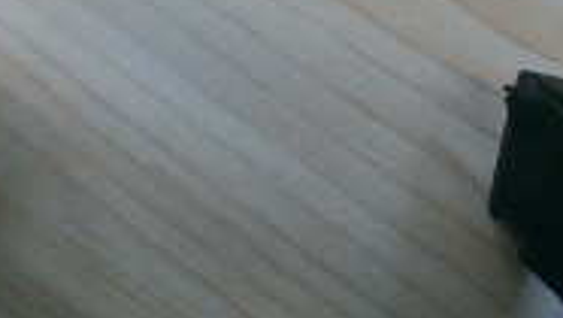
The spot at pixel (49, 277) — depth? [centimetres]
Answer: 10.4 centimetres or so.
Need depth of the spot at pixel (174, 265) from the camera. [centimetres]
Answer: 10.8 centimetres from the camera.
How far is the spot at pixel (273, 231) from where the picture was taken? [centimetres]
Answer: Roughly 11.3 centimetres from the viewpoint.
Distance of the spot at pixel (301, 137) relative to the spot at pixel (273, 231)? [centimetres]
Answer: It comes to 1.8 centimetres.
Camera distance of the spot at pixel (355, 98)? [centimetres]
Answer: 12.4 centimetres or so.
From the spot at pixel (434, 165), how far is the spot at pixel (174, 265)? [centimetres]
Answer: 4.9 centimetres or so.
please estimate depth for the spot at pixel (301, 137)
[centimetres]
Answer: Looks like 12.0 centimetres.
